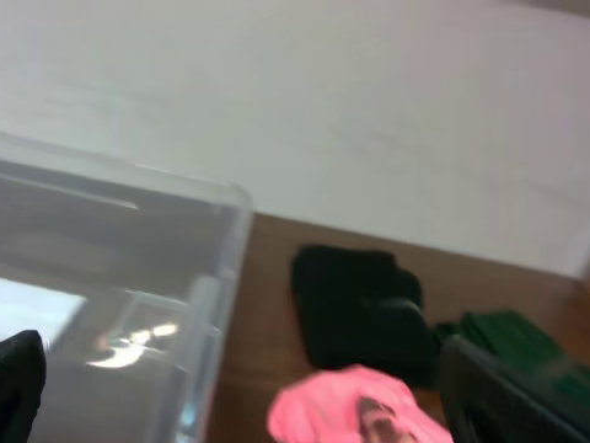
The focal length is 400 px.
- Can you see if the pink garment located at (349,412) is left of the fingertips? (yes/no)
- No.
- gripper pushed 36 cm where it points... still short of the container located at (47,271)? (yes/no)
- No.
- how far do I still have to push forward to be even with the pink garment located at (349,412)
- Roughly 11.6 cm.
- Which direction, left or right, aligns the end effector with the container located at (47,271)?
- Left.
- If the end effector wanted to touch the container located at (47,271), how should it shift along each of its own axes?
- Left 19.5 cm / down 14.1 cm / forward 26.7 cm.
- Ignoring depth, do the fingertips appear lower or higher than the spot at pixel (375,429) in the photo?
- Higher.
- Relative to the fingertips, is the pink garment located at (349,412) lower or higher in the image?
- Lower.
